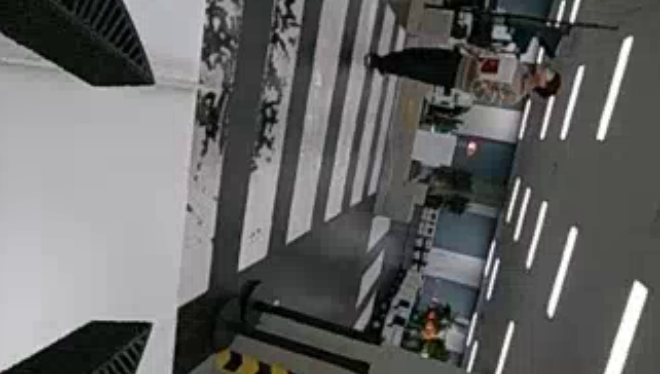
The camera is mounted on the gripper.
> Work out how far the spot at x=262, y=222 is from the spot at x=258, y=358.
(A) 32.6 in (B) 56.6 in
(A)
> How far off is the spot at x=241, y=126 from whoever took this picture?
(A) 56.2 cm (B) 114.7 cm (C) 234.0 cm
(C)
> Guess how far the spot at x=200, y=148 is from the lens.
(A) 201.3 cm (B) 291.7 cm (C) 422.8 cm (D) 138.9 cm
(A)
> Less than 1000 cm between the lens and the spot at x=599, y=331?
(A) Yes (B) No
(A)
